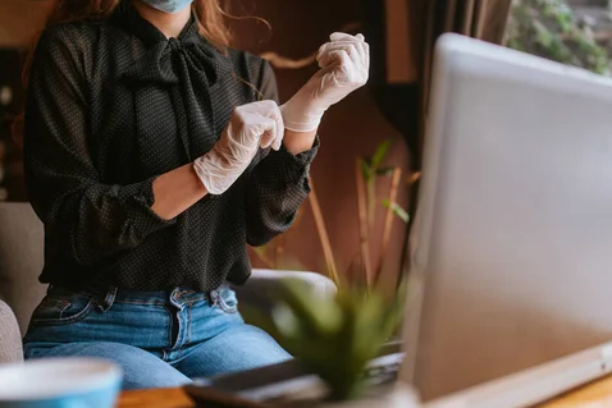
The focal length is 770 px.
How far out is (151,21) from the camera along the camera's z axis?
1.45 meters

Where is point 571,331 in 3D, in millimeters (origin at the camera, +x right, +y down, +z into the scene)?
(261, 126, 754)

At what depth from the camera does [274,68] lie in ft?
10.1

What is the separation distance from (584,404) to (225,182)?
0.62 metres

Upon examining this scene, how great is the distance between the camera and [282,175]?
52.3 inches

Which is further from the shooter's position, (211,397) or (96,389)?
(211,397)

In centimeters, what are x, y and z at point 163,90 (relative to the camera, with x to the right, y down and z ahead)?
(-25, -20, 138)

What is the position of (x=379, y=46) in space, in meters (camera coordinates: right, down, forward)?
(0.28, -0.61, 2.95)

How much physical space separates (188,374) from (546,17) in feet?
6.21

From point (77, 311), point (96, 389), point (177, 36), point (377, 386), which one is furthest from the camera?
point (177, 36)

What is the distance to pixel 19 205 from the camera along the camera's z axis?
5.77 ft

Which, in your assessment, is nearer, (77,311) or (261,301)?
(77,311)

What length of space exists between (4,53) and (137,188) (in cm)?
766

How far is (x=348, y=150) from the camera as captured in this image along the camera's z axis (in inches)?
120

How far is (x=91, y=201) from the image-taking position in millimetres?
1176

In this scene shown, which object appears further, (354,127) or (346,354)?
(354,127)

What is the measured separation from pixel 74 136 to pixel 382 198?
6.15ft

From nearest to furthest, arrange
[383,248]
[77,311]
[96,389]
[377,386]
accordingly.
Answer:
[96,389]
[377,386]
[77,311]
[383,248]

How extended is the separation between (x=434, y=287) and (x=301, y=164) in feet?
2.48

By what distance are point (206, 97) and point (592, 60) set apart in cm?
156

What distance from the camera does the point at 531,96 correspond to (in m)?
0.62

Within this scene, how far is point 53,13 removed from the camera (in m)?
1.50

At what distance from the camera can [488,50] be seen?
0.59 metres
